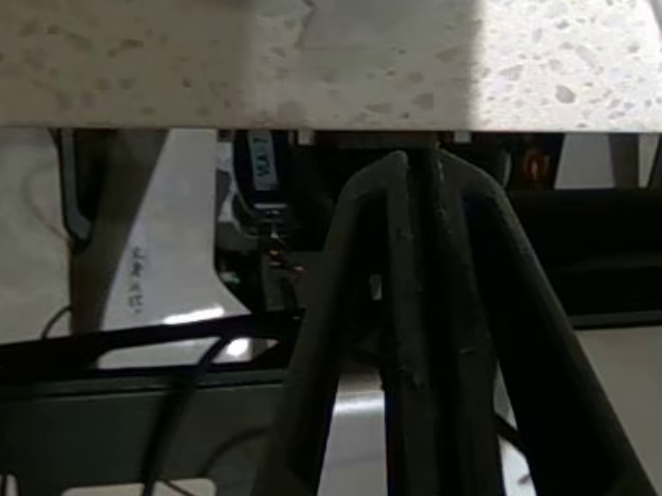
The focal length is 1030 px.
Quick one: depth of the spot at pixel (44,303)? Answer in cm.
Roughly 123.9 cm

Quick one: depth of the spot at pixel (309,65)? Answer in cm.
Roughly 22.2 cm

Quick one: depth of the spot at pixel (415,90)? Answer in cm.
Roughly 22.9 cm

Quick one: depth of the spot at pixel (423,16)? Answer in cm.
Roughly 22.0 cm

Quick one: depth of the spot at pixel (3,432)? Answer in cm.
Roughly 35.0 cm

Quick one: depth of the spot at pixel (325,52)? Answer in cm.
Roughly 22.1 cm

